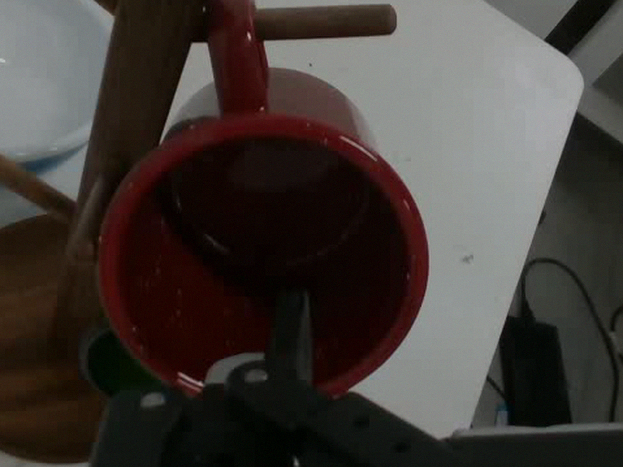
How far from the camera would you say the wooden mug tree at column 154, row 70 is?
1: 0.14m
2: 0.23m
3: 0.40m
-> 2
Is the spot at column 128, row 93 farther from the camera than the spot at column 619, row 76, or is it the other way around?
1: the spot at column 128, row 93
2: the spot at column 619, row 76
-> 2
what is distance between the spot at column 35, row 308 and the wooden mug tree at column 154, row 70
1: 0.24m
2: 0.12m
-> 1
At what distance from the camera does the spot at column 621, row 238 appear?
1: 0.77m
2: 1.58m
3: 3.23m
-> 2
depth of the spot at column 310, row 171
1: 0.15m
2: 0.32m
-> 2
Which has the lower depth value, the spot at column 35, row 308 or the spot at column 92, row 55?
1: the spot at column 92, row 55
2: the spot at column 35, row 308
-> 2
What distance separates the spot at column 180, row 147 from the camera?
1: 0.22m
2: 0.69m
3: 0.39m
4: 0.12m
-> 1
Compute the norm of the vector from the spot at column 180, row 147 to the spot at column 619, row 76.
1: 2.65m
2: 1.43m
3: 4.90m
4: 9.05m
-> 2
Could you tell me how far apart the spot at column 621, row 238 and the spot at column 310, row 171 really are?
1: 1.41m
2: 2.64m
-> 1
